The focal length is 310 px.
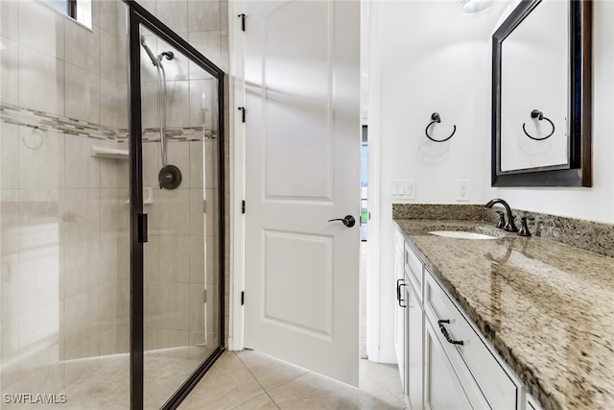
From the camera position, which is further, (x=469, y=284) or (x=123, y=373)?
(x=123, y=373)

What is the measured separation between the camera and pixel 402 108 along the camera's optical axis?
2.01 metres

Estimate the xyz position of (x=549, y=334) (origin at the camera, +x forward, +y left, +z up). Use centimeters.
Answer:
(44, -34, -18)

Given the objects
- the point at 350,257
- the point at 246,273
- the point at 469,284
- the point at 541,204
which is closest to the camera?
the point at 469,284

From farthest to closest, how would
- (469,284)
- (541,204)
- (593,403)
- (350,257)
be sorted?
(350,257) → (541,204) → (469,284) → (593,403)

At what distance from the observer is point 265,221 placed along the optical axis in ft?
6.84

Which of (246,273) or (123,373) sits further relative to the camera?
(246,273)

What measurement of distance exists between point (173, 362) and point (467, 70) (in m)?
2.45

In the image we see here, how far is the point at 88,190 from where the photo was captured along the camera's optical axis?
1.62 metres

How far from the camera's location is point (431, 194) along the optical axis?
2018mm

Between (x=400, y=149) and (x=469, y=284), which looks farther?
(x=400, y=149)

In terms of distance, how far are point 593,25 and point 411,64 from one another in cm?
101

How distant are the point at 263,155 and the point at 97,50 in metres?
1.02

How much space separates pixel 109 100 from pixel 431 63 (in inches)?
73.1

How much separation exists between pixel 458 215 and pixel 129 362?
1.97 m

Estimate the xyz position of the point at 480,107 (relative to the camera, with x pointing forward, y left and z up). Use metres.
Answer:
(1.96, -1.08, 0.61)

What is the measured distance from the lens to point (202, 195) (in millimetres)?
2018

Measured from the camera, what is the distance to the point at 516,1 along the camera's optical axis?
161 centimetres

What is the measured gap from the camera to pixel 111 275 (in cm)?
158

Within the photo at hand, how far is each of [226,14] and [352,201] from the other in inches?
61.7

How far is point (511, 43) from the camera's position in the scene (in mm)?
1634

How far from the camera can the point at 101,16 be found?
1.63 m

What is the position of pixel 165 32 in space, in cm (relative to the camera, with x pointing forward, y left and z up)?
(164, 74, 90)
